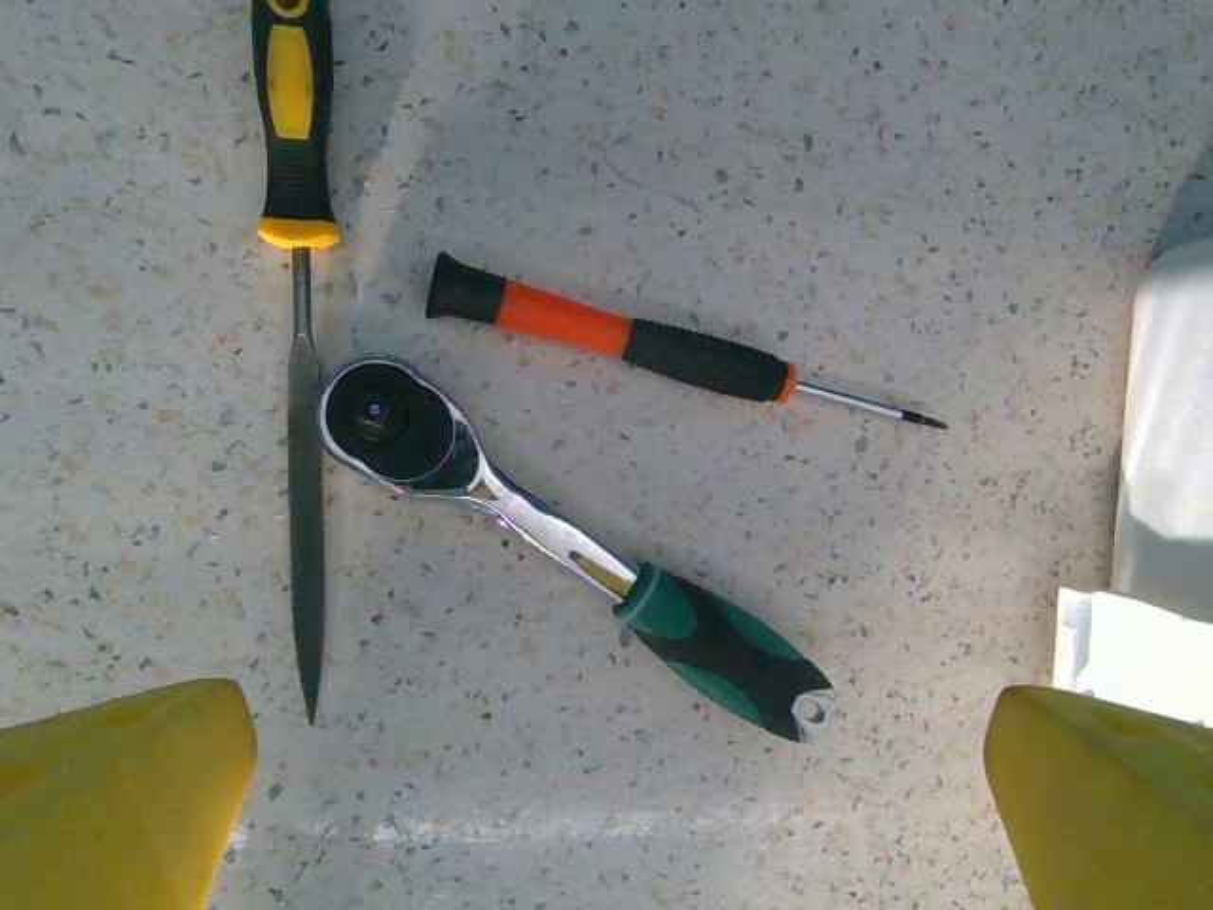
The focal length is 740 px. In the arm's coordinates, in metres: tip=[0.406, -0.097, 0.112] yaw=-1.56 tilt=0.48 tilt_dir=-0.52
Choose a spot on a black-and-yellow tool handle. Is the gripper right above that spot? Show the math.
Black-and-yellow tool handle: at (292, 33)
Spot straight below the gripper: (520, 566)
Offset right in the picture: about -0.050 m
Offset up in the picture: about 0.120 m
Picture right, in the arm's axes = (cos(yaw), sin(yaw)) = (cos(-1.56), sin(-1.56)) = (0.011, -1.000)
Picture up, in the arm's axes = (-sin(yaw), cos(yaw)) = (1.000, 0.011)
Move = offset right * picture right + offset up * picture up = -0.050 * (0.011, -1.000) + 0.120 * (1.000, 0.011) = (0.119, 0.051) m
Goal = tip + move = (0.406, -0.097) + (0.119, 0.051) = (0.525, -0.046) m
Distance to move = sqrt(0.119^2 + 0.051^2) = 0.129 m
Lined up (within 0.02 m)? 0.129 >= 0.02, so no
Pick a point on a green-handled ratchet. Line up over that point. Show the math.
Green-handled ratchet: at (389, 425)
Spot straight below the gripper: (520, 566)
Offset right in the picture: about -0.032 m
Offset up in the picture: about 0.036 m
Picture right, in the arm's axes = (cos(yaw), sin(yaw)) = (cos(-1.56), sin(-1.56)) = (0.011, -1.000)
Picture up, in the arm's axes = (-sin(yaw), cos(yaw)) = (1.000, 0.011)
Move = offset right * picture right + offset up * picture up = -0.032 * (0.011, -1.000) + 0.036 * (1.000, 0.011) = (0.036, 0.032) m
Goal = tip + move = (0.406, -0.097) + (0.036, 0.032) = (0.442, -0.065) m
Distance to move = sqrt(0.036^2 + 0.032^2) = 0.048 m
Already lined up (within 0.02 m)? 0.048 >= 0.02, so no
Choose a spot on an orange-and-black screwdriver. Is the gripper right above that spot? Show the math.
Orange-and-black screwdriver: at (717, 364)
Spot straight below the gripper: (520, 566)
Offset right in the picture: about 0.049 m
Offset up in the picture: about 0.051 m
Picture right, in the arm's axes = (cos(yaw), sin(yaw)) = (cos(-1.56), sin(-1.56)) = (0.011, -1.000)
Picture up, in the arm's axes = (-sin(yaw), cos(yaw)) = (1.000, 0.011)
Move = offset right * picture right + offset up * picture up = 0.049 * (0.011, -1.000) + 0.051 * (1.000, 0.011) = (0.052, -0.048) m
Goal = tip + move = (0.406, -0.097) + (0.052, -0.048) = (0.458, -0.145) m
Distance to move = sqrt(0.052^2 + (-0.048)^2) = 0.071 m
Lined up (within 0.02 m)? 0.071 >= 0.02, so no
